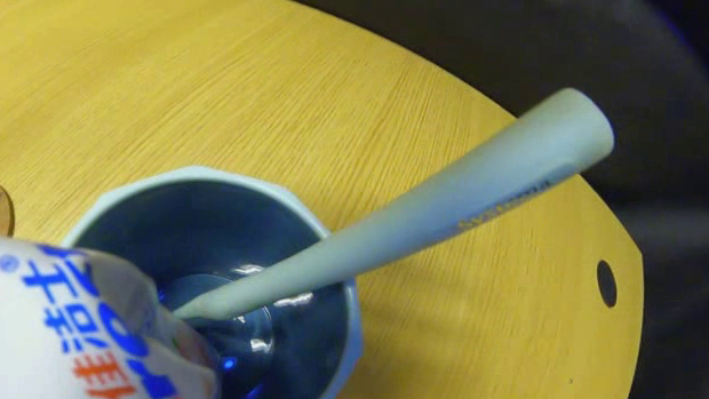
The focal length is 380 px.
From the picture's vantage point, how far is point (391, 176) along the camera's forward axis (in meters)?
0.26

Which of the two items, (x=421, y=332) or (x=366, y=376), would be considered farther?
(x=421, y=332)

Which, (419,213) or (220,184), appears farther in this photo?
(220,184)

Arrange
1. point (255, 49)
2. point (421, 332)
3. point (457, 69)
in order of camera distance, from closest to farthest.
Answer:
point (421, 332) < point (255, 49) < point (457, 69)

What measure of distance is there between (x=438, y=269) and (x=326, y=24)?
0.30m

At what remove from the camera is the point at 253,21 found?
1.039ft

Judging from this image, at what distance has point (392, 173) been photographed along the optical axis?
0.858ft

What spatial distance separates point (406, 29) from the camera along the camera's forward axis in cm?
38.8

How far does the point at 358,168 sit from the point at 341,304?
17.3 centimetres

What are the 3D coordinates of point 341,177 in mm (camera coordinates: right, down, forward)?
(-8, -16, 240)

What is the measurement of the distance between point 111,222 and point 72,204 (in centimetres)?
12.2

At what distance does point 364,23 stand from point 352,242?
1.315 feet

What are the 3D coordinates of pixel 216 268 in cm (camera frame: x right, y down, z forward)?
(-5.3, 3.0, 13.2)

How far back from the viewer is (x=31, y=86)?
0.617 feet

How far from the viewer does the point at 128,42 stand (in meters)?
0.24

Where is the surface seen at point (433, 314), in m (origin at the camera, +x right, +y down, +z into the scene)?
(0.053, 0.075, 0.215)

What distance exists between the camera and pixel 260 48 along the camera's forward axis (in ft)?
0.95

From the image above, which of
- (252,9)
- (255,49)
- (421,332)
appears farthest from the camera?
(252,9)

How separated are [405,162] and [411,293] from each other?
108 millimetres

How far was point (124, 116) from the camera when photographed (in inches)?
8.01

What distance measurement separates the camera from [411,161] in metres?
0.28

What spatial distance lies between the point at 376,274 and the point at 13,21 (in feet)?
1.46

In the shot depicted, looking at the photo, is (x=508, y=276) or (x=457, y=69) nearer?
(x=508, y=276)
